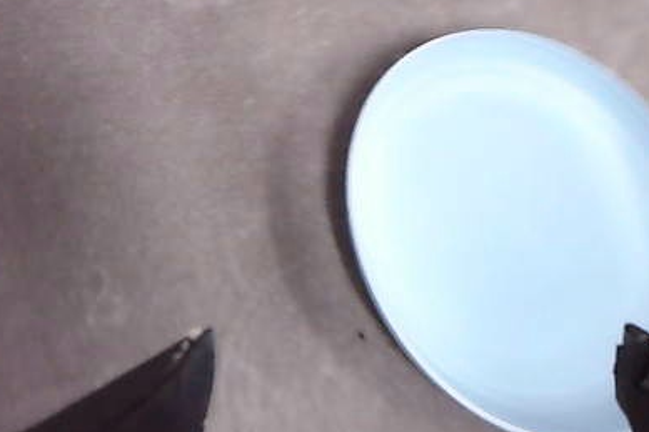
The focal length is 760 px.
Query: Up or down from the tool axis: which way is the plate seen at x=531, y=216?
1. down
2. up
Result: 1
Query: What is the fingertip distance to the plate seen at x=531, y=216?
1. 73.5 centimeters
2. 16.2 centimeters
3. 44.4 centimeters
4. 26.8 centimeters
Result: 4
